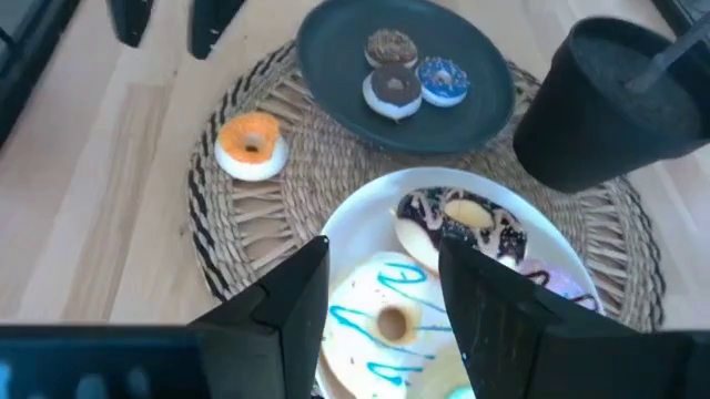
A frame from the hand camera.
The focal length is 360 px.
> Tell me whether the jaws would still fall short of the orange-sprinkled donut near (250, 145) once pushed 23 cm along their axis. Return a boolean.
false
> does the gripper need to shift left to line up with the orange-sprinkled donut near (250, 145)
Return a boolean.
true
> Compute the x-y correction (end-effector frame, no approach) needed to point the gripper at the chocolate-iced donut near (391, 49). (in centimetres)
right by 2.1 cm and up by 6.6 cm
> Aligning with the black pot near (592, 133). Lateral correction? Vertical correction, in centimetres?
right by 15.3 cm and up by 1.0 cm
> How far forward must the end effector still travel before its fingertips draw even with the black pot, in centimetres?
~15.2 cm
> Estimate the distance between the camera and the black plate near (445, 131). (in centimetres)
~30.5 cm
> In which direction and by how much should the end effector translate sideways to align with the white plate near (358, 228), in centimetres?
left by 0.8 cm
> Along the approach vector, what's the offset from the TCP to the chocolate-iced donut near (391, 49), in centimetres?
~25.2 cm
